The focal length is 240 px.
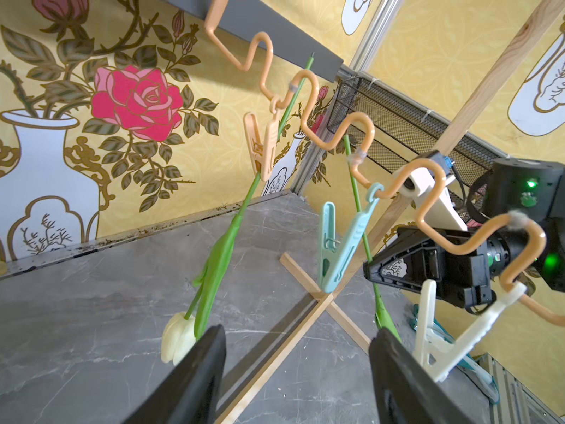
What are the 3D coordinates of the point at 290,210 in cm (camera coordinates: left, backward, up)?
(-2.6, -75.2, 0.7)

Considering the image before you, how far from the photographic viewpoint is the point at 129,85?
0.34m

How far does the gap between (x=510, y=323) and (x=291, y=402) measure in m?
0.62

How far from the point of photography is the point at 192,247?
49.8 centimetres

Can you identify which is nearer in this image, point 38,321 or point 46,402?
point 46,402

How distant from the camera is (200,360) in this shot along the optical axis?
3.12 inches

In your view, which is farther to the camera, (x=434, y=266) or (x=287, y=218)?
(x=287, y=218)

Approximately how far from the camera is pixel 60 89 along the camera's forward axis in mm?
289

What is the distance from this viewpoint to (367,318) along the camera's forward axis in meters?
0.55

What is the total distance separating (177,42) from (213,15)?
0.633ft

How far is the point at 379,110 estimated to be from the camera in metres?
0.66

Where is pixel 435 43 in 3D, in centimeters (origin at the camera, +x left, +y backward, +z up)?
(-39.1, -57.3, 40.3)

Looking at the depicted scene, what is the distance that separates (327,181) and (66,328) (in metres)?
0.72

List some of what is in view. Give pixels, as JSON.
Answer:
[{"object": "light-blue peg", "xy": [338, 250]}, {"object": "orange peg", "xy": [263, 147]}, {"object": "white tulip", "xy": [176, 341]}, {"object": "white peg", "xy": [467, 338]}]

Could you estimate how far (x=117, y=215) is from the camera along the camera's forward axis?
446mm

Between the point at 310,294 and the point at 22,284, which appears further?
the point at 310,294

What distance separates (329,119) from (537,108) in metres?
0.48

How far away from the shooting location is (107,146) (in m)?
0.36
